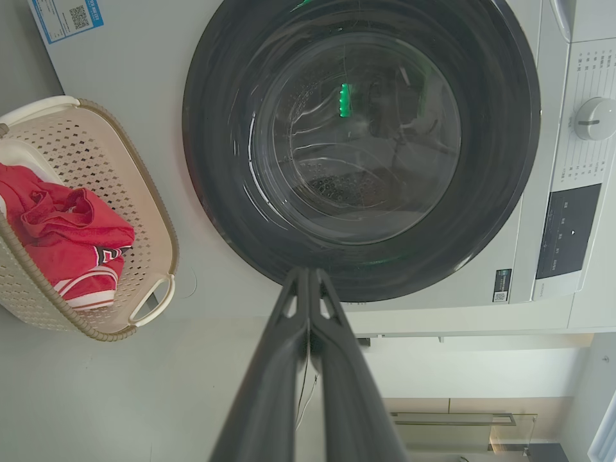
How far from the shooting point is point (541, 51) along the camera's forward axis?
1.238ft

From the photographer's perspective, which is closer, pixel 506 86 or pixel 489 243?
pixel 506 86

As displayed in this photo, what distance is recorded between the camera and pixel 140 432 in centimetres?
58.1

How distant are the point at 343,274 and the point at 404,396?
3.98m

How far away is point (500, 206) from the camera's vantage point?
1.343 feet

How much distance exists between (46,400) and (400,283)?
54.0cm

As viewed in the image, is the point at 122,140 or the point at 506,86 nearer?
the point at 506,86

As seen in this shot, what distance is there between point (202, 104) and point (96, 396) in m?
0.50

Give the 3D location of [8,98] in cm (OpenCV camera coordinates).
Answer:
(-41.5, -18.5, 43.1)

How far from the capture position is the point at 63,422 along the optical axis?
1.449ft

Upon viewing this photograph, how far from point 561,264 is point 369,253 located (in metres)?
0.30

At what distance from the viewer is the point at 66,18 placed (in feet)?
1.45

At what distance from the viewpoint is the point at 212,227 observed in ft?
1.76

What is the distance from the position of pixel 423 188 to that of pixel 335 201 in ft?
0.45

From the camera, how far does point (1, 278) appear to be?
0.32 metres

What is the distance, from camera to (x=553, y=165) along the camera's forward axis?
42.0 centimetres

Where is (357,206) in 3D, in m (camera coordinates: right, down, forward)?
(0.080, -0.038, 0.505)

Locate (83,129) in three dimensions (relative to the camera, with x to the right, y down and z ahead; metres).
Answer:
(-0.301, -0.137, 0.426)

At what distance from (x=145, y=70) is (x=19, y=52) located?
19.2 cm

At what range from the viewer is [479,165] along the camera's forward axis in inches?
16.44
